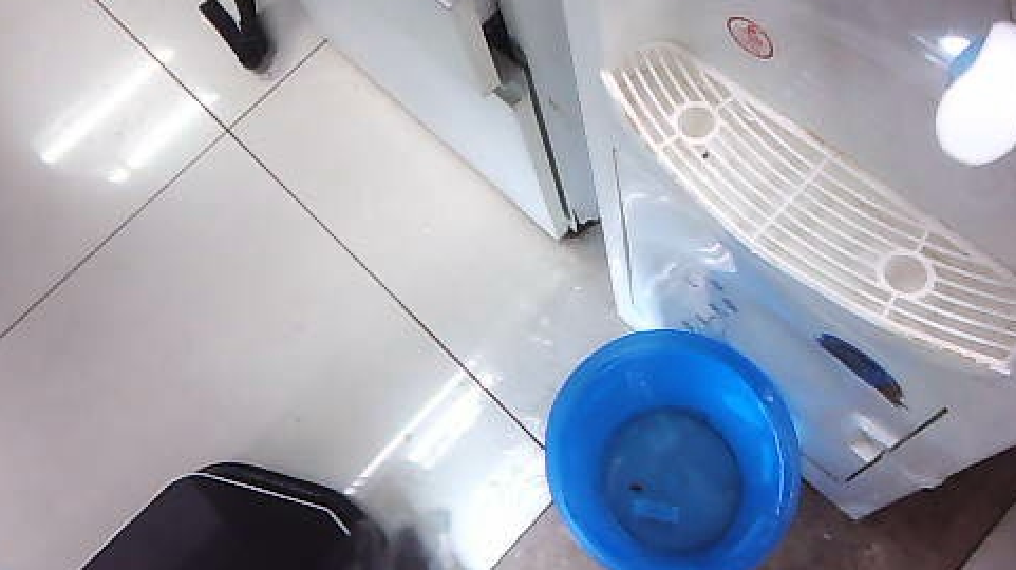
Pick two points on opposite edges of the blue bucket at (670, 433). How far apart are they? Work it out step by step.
Real size ≈ 20.8 cm
Opposite edges: (548, 460), (797, 460)
Size in the image = 797 - 548 = 249 px
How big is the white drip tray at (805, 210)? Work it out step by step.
Real size ≈ 22.5 cm
Opposite edges: (607, 72), (1013, 350)
Size in the image = √((1013 - 607)² + (350 - 72)²) = 492 px
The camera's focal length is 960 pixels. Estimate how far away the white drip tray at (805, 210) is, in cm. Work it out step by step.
Depth = focal length · real size / size in the image = 960 · 22.5 / 492 = 43.9 cm
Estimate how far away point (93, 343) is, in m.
1.201
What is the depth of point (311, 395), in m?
1.112
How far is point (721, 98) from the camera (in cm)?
49.0
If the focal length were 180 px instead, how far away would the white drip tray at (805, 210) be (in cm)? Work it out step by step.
Depth = focal length · real size / size in the image = 180 · 22.5 / 492 = 8.2 cm
